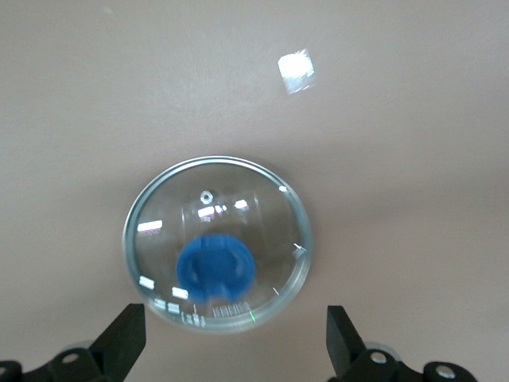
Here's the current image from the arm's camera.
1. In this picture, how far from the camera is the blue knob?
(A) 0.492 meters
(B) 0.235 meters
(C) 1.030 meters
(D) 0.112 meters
B
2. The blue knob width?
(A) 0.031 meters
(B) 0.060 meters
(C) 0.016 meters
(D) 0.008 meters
B
